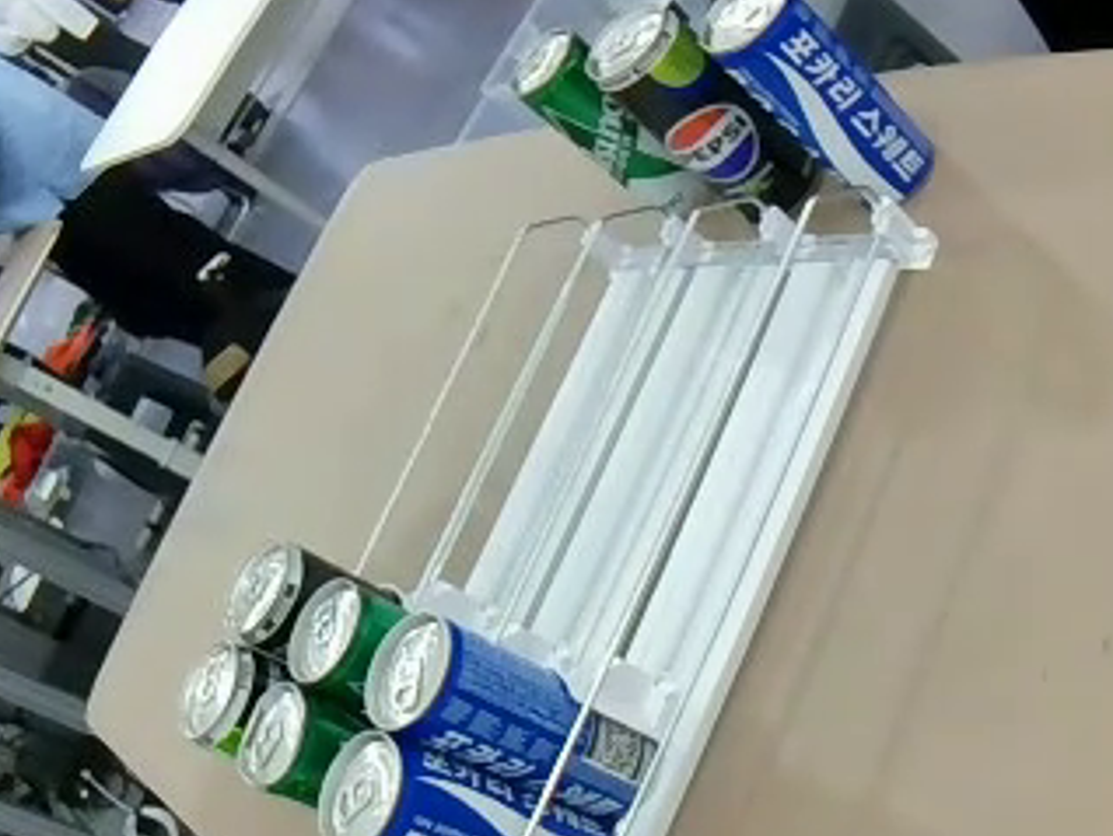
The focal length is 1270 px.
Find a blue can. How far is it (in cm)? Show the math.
Location: (453, 694)
Opposite edges: (485, 770), (532, 661)
Span in the image = sqrt((532 - 485)**2 + (770 - 661)**2) = 119 px
Physical span ~ 5.1 cm
Distance from the camera = focal length * physical span / span in the image = 1270 * 5.1 / 119 = 54.4 cm
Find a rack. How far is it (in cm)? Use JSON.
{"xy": [621, 522], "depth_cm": 67.4}
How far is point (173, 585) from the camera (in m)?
1.096
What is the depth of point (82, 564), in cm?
266.7
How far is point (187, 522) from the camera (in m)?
1.127
